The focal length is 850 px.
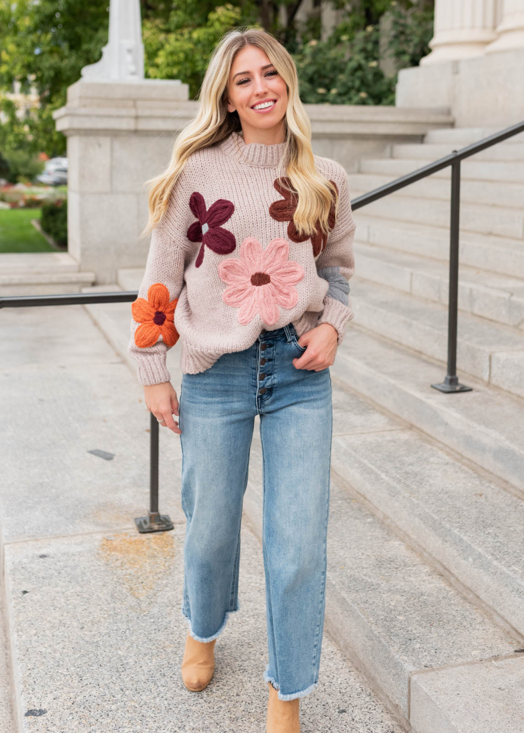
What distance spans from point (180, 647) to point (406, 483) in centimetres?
113

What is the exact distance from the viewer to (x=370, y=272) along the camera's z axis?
6117mm

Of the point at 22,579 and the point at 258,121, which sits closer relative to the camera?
the point at 258,121

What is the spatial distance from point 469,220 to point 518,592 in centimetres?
401

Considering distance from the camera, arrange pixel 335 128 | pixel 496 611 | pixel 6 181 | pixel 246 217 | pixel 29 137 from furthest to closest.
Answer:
pixel 6 181 → pixel 29 137 → pixel 335 128 → pixel 496 611 → pixel 246 217

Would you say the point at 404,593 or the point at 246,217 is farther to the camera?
the point at 404,593

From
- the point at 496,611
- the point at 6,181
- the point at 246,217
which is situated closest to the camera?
the point at 246,217

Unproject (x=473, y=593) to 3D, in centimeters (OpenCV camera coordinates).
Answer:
(70, 76, 281)

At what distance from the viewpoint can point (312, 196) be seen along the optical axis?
7.03 feet

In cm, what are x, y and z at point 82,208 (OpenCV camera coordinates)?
(-176, -155, 830)

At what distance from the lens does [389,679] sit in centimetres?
252

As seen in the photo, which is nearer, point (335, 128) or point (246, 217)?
point (246, 217)

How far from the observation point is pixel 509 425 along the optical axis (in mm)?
3590

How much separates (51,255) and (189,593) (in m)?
7.11

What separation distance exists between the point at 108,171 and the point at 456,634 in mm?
6642

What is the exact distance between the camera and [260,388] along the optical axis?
2172 millimetres

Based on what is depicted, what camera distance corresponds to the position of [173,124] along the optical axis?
8039 mm

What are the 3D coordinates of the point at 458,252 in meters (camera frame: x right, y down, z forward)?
(1.06, -0.61, 4.54)

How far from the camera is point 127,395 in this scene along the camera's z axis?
538 cm

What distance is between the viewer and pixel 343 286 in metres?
2.37

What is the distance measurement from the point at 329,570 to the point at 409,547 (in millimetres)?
364

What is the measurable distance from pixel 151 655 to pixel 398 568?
0.91m

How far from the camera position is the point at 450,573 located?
294cm
